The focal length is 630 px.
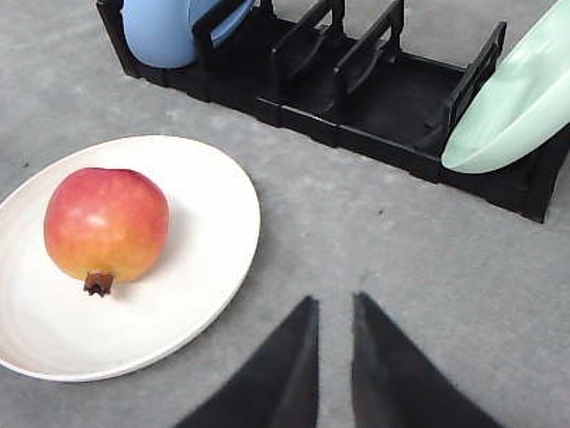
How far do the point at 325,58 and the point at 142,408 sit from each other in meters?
0.329

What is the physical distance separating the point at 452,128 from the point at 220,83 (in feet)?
0.664

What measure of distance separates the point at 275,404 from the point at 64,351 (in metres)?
0.367

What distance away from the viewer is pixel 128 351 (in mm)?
416

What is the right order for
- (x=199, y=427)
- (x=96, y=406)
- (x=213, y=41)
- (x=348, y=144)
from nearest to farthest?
(x=199, y=427), (x=96, y=406), (x=348, y=144), (x=213, y=41)

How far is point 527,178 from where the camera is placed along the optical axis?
42.4 centimetres

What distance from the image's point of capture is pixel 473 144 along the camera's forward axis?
17.78 inches

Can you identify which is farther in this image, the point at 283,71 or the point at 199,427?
the point at 283,71

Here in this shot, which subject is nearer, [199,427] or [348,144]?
[199,427]

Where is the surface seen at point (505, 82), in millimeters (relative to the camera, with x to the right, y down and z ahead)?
(174, -104, 485)

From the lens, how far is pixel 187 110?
56.3cm

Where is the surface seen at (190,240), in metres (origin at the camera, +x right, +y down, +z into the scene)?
(-0.067, 0.018, 0.466)

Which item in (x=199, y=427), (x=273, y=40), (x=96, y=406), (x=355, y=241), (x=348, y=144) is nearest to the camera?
(x=199, y=427)

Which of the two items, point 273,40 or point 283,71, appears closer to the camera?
point 283,71

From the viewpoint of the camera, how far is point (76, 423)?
40.0 cm

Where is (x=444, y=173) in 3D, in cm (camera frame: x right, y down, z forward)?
(11.7, -2.9, 46.0)

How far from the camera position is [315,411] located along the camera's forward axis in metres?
0.116

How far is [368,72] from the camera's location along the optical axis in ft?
1.739

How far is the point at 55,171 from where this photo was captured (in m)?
0.506

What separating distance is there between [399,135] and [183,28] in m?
0.191

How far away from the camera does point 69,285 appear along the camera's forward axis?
456mm

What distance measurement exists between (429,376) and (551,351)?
32.3 centimetres

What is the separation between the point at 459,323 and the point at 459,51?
10.86 inches
